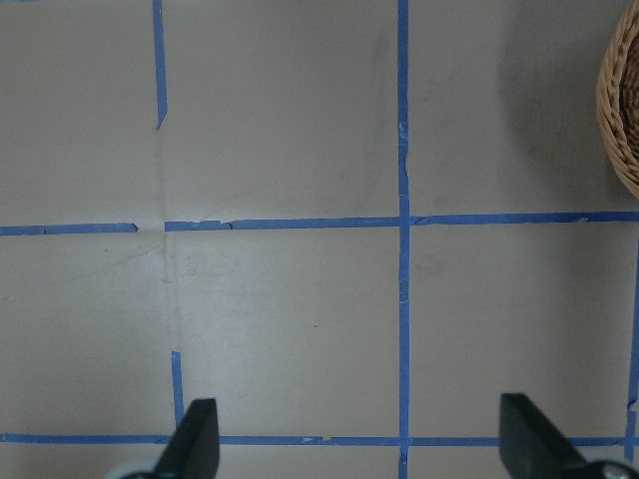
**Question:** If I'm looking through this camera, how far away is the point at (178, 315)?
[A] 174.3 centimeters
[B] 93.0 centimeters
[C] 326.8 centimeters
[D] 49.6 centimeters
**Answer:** D

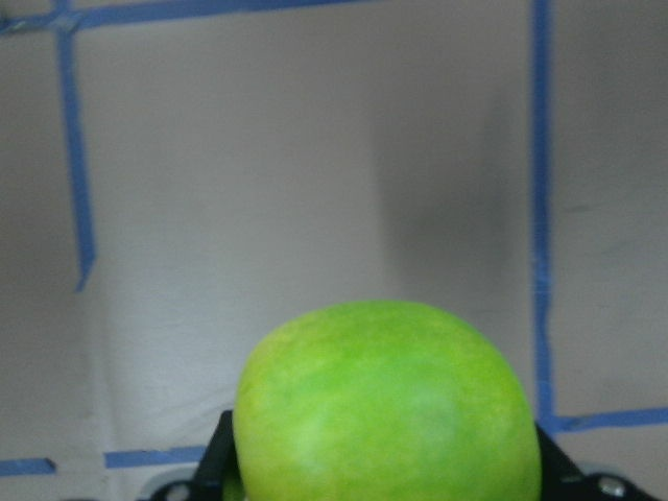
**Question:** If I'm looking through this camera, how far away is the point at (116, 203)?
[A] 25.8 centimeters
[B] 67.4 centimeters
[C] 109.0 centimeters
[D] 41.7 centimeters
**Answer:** A

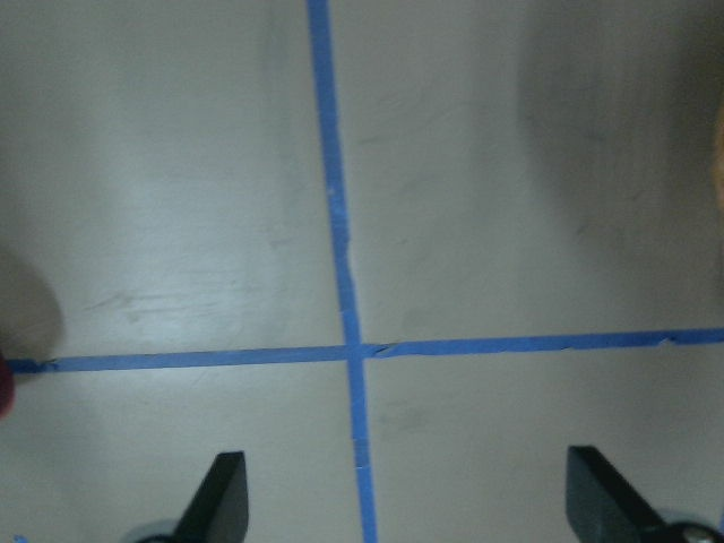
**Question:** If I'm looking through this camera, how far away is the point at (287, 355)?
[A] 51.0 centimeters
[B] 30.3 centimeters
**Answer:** B

